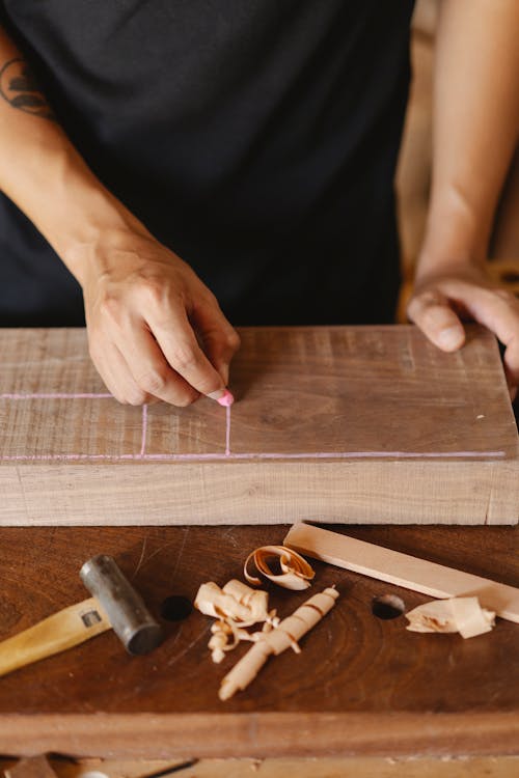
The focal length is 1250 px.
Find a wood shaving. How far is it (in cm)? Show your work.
Pixel: (277, 641)
Opposite edges: (218, 694), (335, 589)
Size in the image = √((335 - 218)² + (694 - 589)²) = 157 px
Actual size ≈ 11.5 cm
Depth = focal length · actual size / size in the image = 1250 · 11.5 / 157 = 91.6 cm
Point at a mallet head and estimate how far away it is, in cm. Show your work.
Pixel: (121, 605)
Opposite edges: (90, 559), (152, 649)
Size in the image = √((152 - 90)² + (649 - 559)²) = 109 px
Actual size ≈ 8.0 cm
Depth = focal length · actual size / size in the image = 1250 · 8.0 / 109 = 91.7 cm
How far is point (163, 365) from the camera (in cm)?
98.0
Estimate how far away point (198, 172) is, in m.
1.207
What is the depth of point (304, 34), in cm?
114.6
